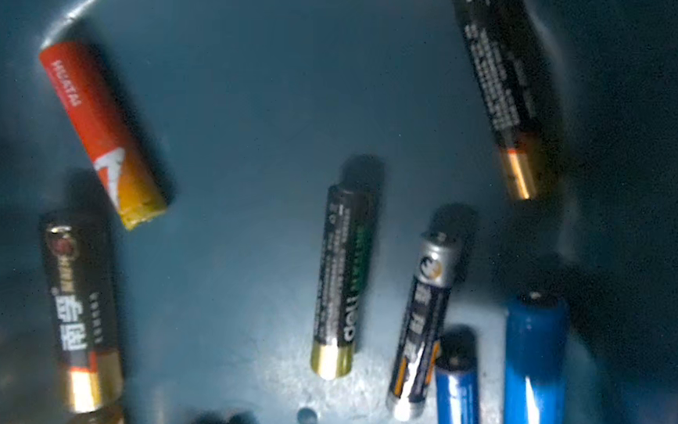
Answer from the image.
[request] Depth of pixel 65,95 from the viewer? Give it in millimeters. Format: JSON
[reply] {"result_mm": 126}
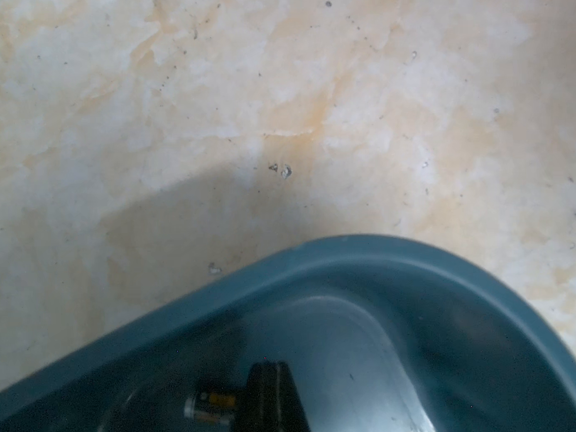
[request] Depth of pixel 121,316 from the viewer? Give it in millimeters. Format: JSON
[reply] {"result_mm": 123}
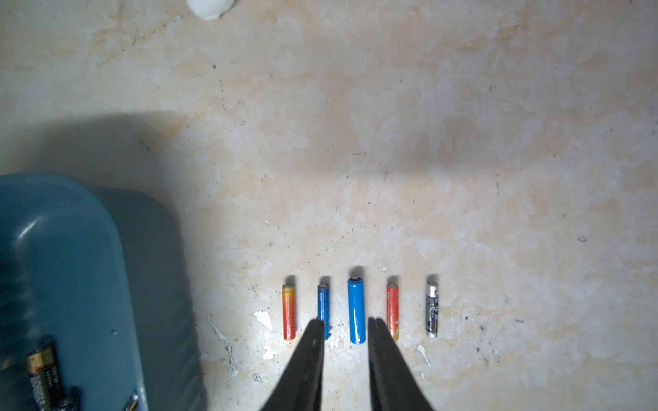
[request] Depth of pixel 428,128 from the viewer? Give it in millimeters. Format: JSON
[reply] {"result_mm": 202}
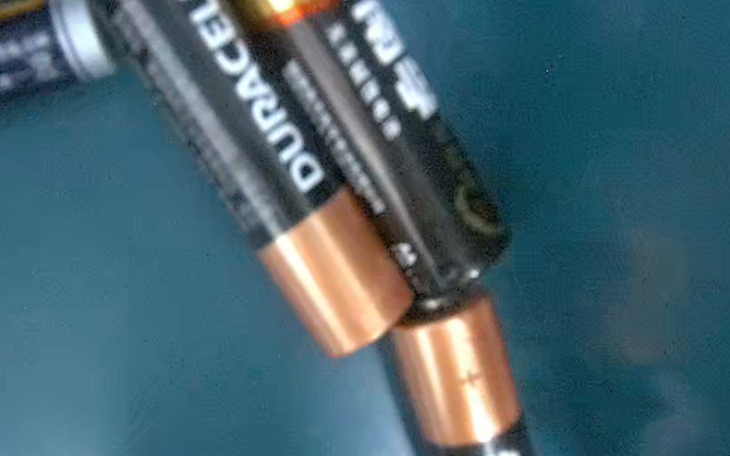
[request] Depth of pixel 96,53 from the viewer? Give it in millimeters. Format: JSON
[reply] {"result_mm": 72}
